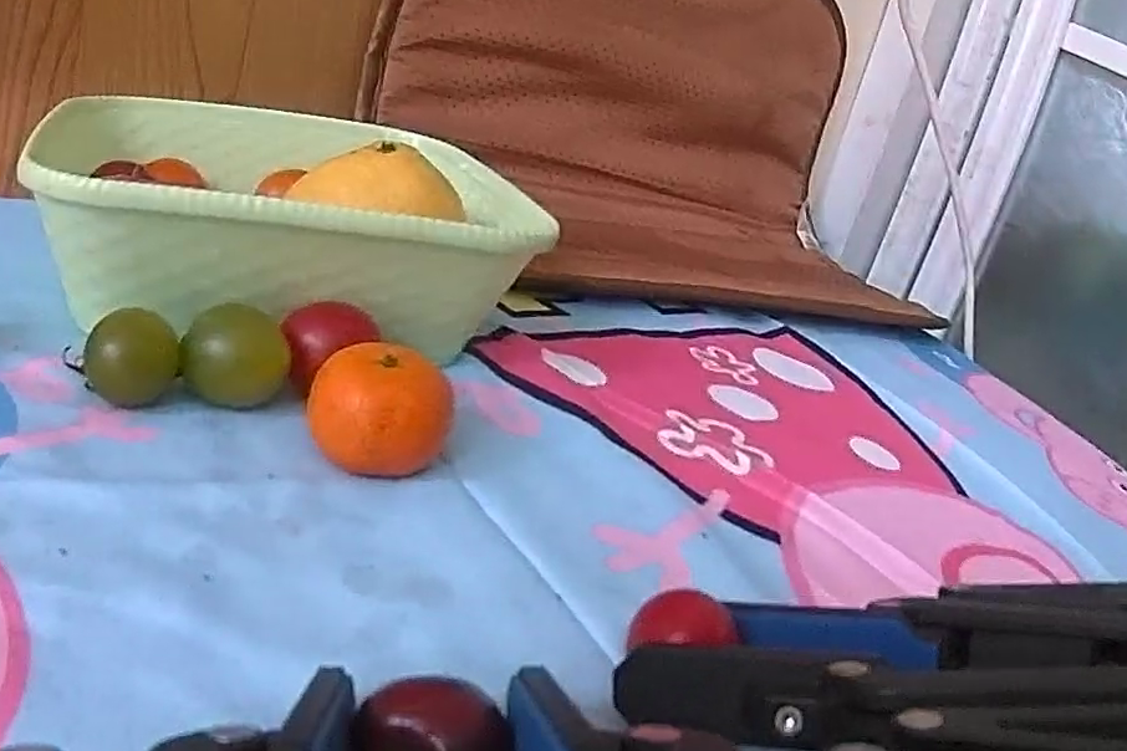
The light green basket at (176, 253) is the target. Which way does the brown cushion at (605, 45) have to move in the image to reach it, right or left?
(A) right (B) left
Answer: B
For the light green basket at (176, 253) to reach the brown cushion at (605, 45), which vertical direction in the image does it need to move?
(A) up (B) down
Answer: A
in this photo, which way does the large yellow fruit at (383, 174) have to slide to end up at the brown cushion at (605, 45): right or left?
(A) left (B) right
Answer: B
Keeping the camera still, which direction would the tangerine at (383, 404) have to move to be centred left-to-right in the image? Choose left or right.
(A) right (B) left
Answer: A
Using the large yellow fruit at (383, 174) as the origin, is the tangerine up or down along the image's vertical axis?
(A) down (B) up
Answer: A
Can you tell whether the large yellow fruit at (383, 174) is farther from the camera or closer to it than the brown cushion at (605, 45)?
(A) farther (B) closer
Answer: B
